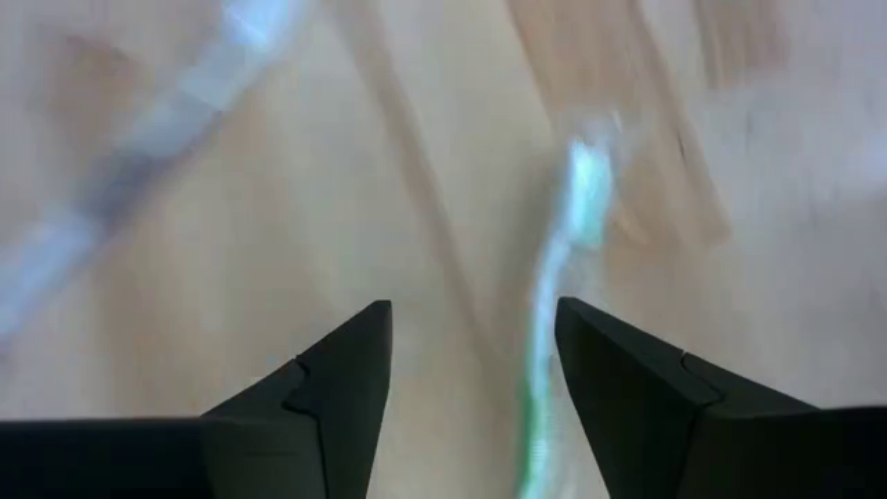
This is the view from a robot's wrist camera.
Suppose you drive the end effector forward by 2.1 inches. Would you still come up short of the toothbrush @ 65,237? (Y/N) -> N.
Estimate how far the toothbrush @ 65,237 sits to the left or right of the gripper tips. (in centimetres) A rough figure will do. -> 13 centimetres to the left.
